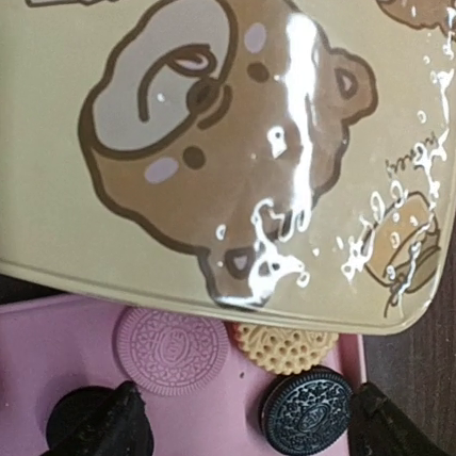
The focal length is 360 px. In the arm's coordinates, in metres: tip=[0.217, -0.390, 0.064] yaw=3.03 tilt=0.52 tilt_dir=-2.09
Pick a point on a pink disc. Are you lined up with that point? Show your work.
Pink disc: at (172, 353)
Spot straight below the gripper: (221, 352)
Gap right in the picture ≈ -0.020 m
Gap up in the picture ≈ 0.001 m
Picture right, in the arm's axes = (cos(yaw), sin(yaw)) = (cos(3.03), sin(3.03)) = (-0.994, 0.111)
Picture up, in the arm's axes = (-sin(yaw), cos(yaw)) = (-0.111, -0.994)
Move = gap right × picture right + gap up × picture up = -0.020 × (-0.994, 0.111) + 0.001 × (-0.111, -0.994) = (0.020, -0.003) m
Goal = tip + move = (0.217, -0.390) + (0.020, -0.003) = (0.237, -0.393) m
Distance to move = √(0.020² + (-0.003)²) = 0.02022 m
Lined up (within 0.02 m)? 0.02022 ≥ 0.02, so no
